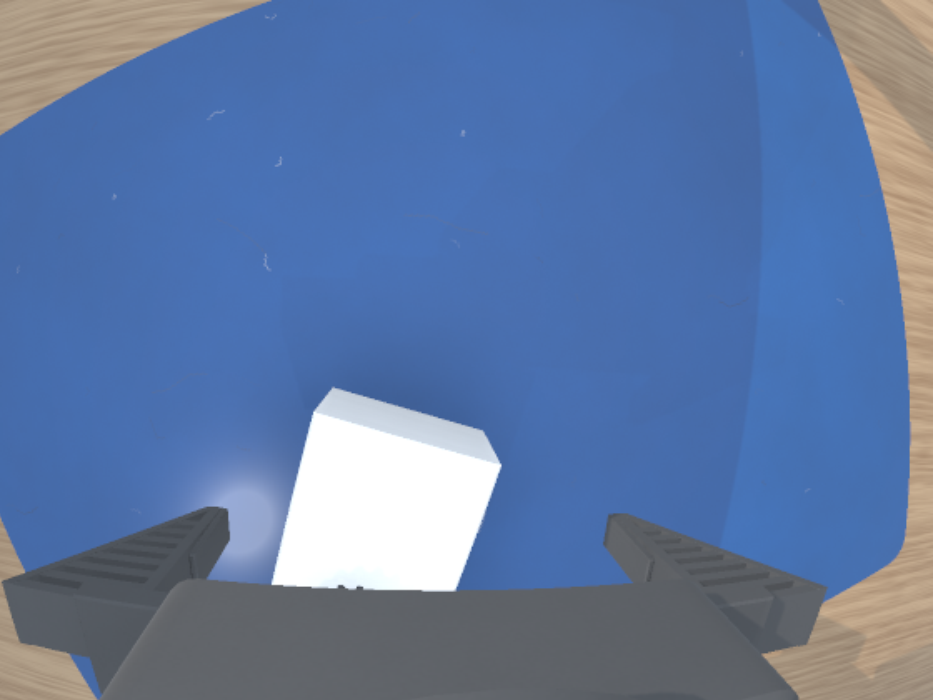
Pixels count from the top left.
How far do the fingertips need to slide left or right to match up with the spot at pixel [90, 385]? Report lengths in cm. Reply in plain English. With respect to the gripper tips, the lateral displacement of the spot at pixel [90, 385] is 12.4 centimeters to the left.
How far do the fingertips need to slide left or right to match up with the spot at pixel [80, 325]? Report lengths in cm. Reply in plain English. With respect to the gripper tips, the lateral displacement of the spot at pixel [80, 325] is 12.7 centimeters to the left.
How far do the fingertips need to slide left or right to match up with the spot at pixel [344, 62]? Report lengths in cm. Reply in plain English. With respect to the gripper tips, the lateral displacement of the spot at pixel [344, 62] is 2.4 centimeters to the left.
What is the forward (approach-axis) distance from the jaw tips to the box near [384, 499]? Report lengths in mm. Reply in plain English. Along the gripper's pointing direction, the box near [384, 499] lies ahead of the fingertips by 10 millimeters.
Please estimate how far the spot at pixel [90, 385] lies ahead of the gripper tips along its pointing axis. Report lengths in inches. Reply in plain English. The forward distance from the fingertips along the tool axis to the spot at pixel [90, 385] is 2.2 inches.
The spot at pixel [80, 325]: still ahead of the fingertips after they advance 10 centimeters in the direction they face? no
